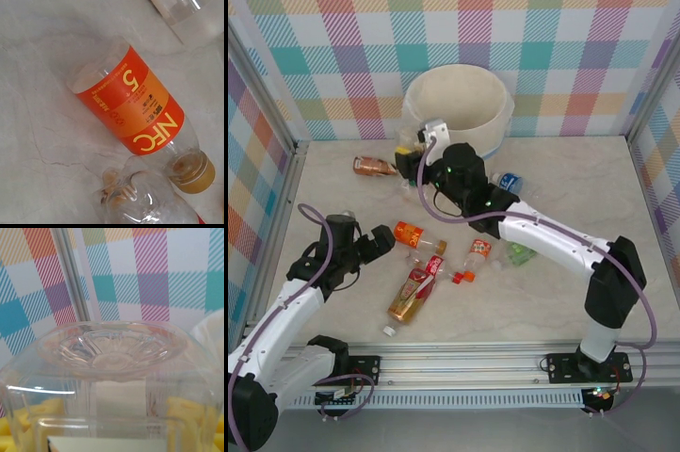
How should I move, left or right, to get my gripper in line with the orange-labelled bottle at pixel column 133, row 107?
Options: right | left

right

